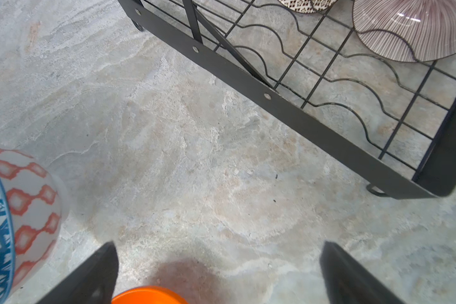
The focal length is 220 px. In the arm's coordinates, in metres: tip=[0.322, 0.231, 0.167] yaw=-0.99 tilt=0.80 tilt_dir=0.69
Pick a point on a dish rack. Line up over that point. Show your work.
Dish rack: pixel (400, 119)
Spot straight below the gripper: (234, 225)
Offset right in the picture ≈ 0.176 m
Offset up in the picture ≈ 0.097 m
Picture right, in the arm's axes = (cos(yaw), sin(yaw)) = (cos(-0.99), sin(-0.99)) = (0.549, -0.836)
Picture up, in the arm's axes = (-sin(yaw), cos(yaw)) = (0.836, 0.549)
Move = offset right * picture right + offset up * picture up = 0.176 * (0.549, -0.836) + 0.097 * (0.836, 0.549) = (0.178, -0.094) m
Target = tip + move = (0.322, 0.231) + (0.178, -0.094) = (0.500, 0.137) m
Length of the move = sqrt(0.178^2 + (-0.094)^2) = 0.201 m
Lined up before moving (within 0.02 m)? 0.201 >= 0.02, so no
